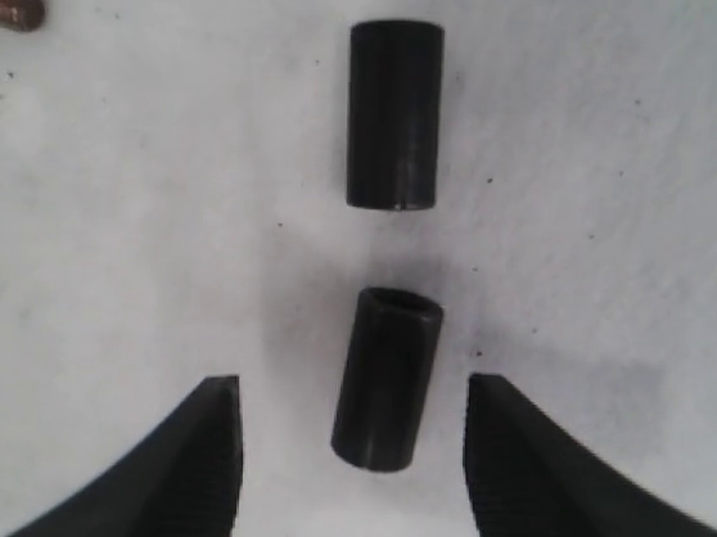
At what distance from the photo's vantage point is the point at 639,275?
0.424 feet

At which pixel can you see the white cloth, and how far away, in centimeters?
(601, 230), 12.9 centimeters

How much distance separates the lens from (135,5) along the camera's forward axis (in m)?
0.134

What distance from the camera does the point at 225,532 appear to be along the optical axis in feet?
0.356

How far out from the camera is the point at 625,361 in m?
0.133

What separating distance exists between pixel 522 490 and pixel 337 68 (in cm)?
8.7

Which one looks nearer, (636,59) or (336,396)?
(636,59)

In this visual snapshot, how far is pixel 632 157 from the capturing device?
0.412 feet

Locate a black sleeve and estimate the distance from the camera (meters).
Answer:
(386, 378), 0.128 meters

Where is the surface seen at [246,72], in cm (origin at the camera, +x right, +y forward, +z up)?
(-2.4, 13.3, 4.1)

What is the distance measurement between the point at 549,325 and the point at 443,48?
0.198ft

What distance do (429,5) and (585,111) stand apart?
0.121 feet

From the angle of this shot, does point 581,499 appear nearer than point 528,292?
Yes

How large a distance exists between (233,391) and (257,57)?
69mm

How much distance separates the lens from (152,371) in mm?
148

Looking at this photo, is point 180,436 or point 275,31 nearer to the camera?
point 180,436

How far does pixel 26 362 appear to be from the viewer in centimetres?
15.3

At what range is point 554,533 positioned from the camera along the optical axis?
0.077 m

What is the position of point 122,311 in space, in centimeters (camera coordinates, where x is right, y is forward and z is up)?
(-5.5, 14.7, -1.0)
